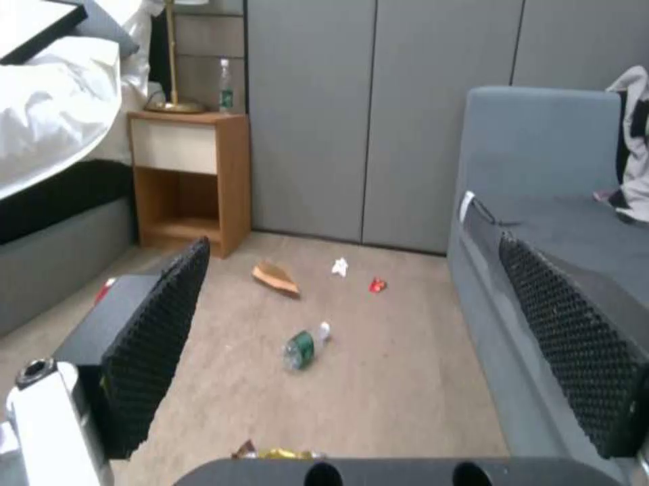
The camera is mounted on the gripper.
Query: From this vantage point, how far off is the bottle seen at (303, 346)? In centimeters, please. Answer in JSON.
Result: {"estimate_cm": 83}
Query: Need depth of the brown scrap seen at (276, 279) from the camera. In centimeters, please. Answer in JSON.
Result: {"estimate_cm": 119}
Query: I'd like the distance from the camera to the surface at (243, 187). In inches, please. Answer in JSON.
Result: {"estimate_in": 61}
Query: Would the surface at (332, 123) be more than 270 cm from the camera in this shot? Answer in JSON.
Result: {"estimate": false}
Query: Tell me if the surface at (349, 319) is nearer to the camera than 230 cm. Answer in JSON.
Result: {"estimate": true}
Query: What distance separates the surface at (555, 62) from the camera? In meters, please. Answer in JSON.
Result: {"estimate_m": 1.25}
